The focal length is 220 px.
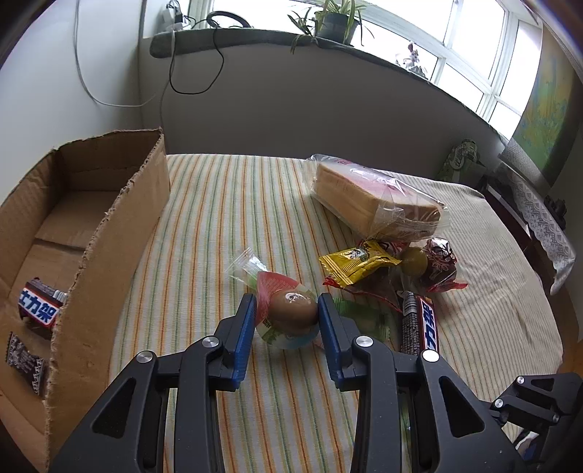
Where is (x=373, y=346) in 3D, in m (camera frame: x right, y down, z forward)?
(0.032, 0.039, 0.073)

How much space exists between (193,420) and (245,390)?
6.8 cm

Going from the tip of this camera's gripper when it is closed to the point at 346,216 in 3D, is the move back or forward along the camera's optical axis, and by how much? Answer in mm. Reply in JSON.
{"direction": "forward", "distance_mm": 35}

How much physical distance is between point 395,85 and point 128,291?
30.60 inches

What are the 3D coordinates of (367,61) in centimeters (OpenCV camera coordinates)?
(22.6, -51.1, 44.9)

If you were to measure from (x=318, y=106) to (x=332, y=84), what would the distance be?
0.079 meters

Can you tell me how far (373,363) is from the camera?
0.210 ft

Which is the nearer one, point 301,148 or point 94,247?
point 94,247

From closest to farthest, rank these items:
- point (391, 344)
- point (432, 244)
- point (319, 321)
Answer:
1. point (319, 321)
2. point (391, 344)
3. point (432, 244)

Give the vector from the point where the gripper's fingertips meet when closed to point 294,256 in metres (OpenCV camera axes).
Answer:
(0.006, -0.024, 0.040)

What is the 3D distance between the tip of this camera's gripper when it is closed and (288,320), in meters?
0.025

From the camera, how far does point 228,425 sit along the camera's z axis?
85 mm

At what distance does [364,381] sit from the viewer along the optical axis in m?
0.061

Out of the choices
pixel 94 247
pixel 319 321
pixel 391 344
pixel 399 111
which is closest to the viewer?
pixel 94 247

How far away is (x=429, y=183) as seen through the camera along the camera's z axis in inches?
12.16

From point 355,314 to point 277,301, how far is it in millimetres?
65

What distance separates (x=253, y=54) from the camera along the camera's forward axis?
0.415 metres

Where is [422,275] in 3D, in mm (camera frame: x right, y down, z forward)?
(114, 28, 163)

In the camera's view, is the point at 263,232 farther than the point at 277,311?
Yes

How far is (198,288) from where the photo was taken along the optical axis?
0.455 feet

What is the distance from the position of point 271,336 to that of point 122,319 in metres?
0.099

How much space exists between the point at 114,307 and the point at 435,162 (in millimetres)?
1021

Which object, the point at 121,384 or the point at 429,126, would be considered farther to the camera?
the point at 429,126

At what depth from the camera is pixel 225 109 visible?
0.520 m

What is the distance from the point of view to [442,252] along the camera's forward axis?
6.19 inches

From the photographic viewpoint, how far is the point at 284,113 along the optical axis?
0.555 meters

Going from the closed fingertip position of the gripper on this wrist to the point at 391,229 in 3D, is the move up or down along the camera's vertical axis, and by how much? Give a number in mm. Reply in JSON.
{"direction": "up", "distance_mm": 44}
